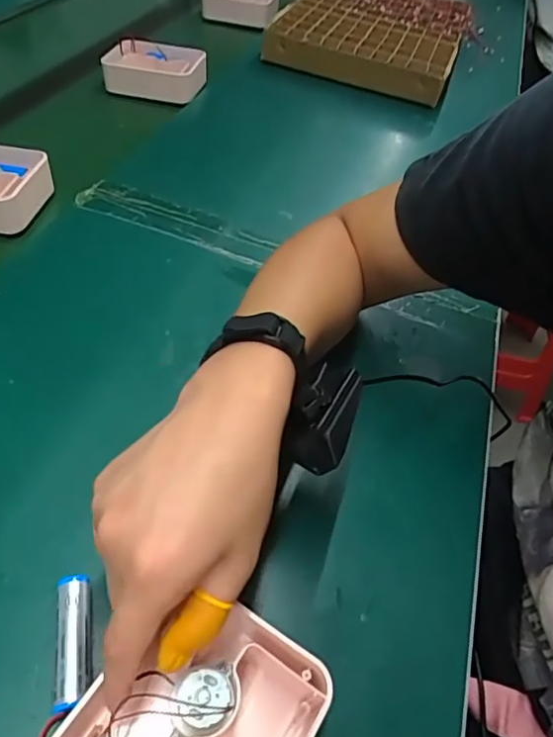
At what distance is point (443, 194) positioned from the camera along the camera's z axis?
352mm

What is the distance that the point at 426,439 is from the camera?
16.87 inches

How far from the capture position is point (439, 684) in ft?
1.069

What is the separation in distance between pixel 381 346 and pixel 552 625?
0.237 m

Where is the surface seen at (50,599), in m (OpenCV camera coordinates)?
(-0.130, 0.133, 0.322)

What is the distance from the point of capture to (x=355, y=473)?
0.397 metres

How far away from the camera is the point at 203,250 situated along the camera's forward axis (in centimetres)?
54.0

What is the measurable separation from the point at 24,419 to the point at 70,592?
5.50 inches

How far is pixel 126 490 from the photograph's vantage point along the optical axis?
253 millimetres

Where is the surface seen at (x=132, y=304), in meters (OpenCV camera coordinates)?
(-0.127, -0.057, 0.483)

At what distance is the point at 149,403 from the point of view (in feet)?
1.385

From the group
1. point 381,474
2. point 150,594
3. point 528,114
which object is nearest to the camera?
point 150,594

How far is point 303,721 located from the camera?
28.6cm

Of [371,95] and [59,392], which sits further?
[371,95]

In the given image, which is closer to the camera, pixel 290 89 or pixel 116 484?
pixel 116 484

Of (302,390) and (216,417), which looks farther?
(302,390)

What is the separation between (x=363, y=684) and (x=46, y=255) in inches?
16.89

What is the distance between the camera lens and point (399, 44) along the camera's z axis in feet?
2.787

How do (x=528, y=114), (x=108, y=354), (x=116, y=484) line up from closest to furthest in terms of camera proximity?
(x=116, y=484)
(x=528, y=114)
(x=108, y=354)

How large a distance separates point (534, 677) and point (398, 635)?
128 mm

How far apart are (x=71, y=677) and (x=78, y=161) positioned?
0.622 m

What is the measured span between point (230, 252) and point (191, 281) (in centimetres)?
5.8

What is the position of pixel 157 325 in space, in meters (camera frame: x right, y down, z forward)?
(-0.101, -0.036, 0.471)
